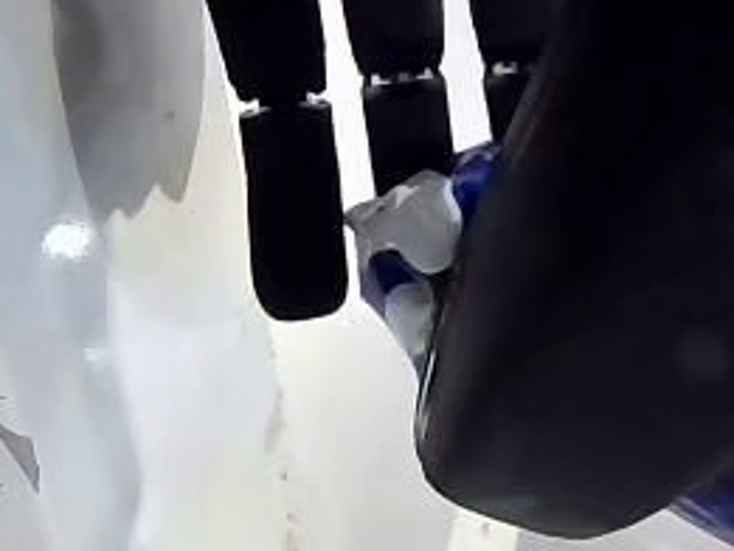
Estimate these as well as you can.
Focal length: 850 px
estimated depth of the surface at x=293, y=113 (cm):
13
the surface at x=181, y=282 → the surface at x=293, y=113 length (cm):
6
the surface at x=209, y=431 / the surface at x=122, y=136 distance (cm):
7
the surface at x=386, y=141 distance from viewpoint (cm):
14
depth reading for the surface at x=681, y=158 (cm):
5
